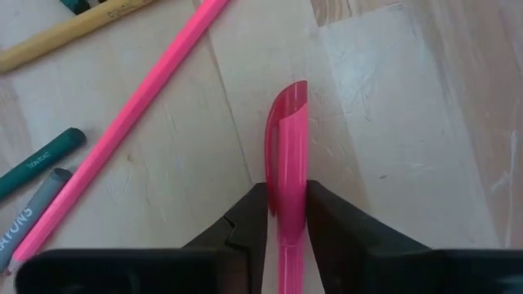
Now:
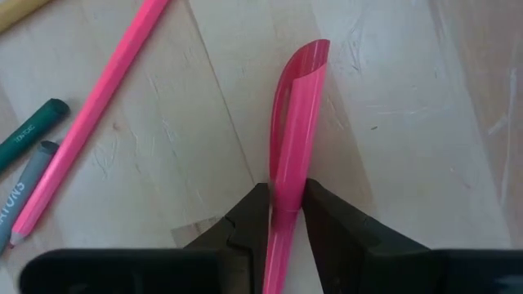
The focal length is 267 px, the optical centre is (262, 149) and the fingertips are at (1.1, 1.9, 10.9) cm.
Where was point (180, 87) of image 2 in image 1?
[197, 124]
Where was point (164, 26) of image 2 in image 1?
[188, 67]
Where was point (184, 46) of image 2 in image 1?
[204, 87]
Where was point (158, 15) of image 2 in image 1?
[183, 57]
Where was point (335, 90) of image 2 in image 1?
[347, 137]
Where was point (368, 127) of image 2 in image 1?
[378, 176]
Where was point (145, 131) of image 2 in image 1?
[158, 165]
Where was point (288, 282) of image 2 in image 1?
out of view
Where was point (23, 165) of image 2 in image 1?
[31, 191]
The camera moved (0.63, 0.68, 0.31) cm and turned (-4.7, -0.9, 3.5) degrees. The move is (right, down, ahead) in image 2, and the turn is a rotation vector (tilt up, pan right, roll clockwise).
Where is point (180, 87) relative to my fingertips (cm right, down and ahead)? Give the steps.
Match in image 1: (197, 124)
Lens distortion: small
Without the rotation = (197, 124) rotated by (4.7, 0.9, -3.5) degrees = (199, 106)
Disparity in x = 199 - 180 = 19 px
Pixels from centre = 199 - 262 = -63 px
Depth = (focal length · move right - pixels from centre · move ahead) / disparity = (267 · 0.63 - (-63) · 0.31) / 19 = (168.21 - (-19.53)) / 19 = 187.74 / 19 = 9.9 cm
Right of the camera = (x - centre x) · depth / focal length = (180 - 262) · 9.9 / 267 = -3.0 cm
Down from the camera = (y - centre y) · depth / focal length = (87 - 149) · 9.9 / 267 = -2.3 cm
Offset = (right, down, depth) - fingertips = (-3.0, -2.3, 9.9) - (1.1, 1.9, 10.9) = (-4.1, -4.2, -1.0) cm
If I closed now, would that point be between the fingertips? no
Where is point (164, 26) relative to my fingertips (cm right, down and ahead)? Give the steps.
Match in image 1: (188, 67)
Lens distortion: small
Without the rotation = (188, 67) rotated by (4.7, 0.9, -3.5) degrees = (185, 48)
Disparity in y = 48 - 26 = 22 px
Pixels from centre = 48 - 149 = -101 px
Depth = (focal length · move down - pixels from centre · move ahead) / disparity = (267 · 0.68 - (-101) · 0.31) / 22 = (181.56 - (-31.31)) / 22 = 212.87 / 22 = 9.7 cm
Right of the camera = (x - centre x) · depth / focal length = (164 - 262) · 9.7 / 267 = -3.6 cm
Down from the camera = (y - centre y) · depth / focal length = (26 - 149) · 9.7 / 267 = -4.5 cm
Offset = (right, down, depth) - fingertips = (-3.6, -4.5, 9.7) - (1.1, 1.9, 10.9) = (-4.7, -6.4, -1.2) cm
If I closed now, would that point be between the fingertips? no
